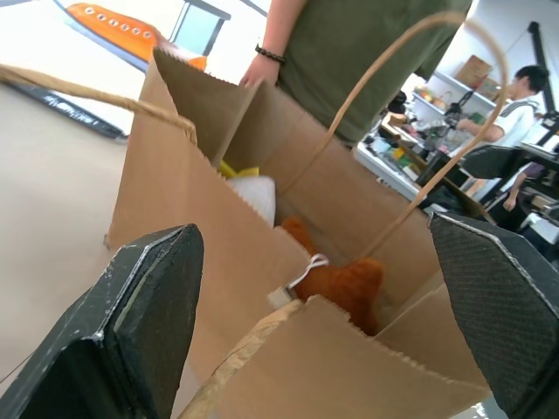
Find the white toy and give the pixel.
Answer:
(258, 198)

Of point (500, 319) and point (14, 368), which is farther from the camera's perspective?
point (14, 368)

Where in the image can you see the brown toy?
(347, 286)

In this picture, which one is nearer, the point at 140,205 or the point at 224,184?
the point at 224,184

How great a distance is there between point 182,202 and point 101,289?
129 millimetres

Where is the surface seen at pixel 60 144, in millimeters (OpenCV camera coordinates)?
(-215, -63, 335)

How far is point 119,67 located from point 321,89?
20.75 inches

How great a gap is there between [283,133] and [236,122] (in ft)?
0.222

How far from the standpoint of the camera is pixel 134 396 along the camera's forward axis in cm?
6.0

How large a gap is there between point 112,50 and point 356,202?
48.5 cm

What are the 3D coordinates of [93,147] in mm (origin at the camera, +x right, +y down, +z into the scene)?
(-196, -64, 359)

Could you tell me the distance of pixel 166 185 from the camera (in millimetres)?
196

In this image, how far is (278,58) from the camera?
0.796m

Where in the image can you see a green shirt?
(367, 51)

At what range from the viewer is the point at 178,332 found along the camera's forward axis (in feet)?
0.251

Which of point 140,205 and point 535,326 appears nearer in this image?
point 535,326

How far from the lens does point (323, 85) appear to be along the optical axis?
2.852 feet

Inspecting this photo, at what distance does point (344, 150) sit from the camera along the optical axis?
360 mm

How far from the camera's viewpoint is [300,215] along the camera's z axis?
15.04 inches

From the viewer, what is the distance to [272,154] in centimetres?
38.6
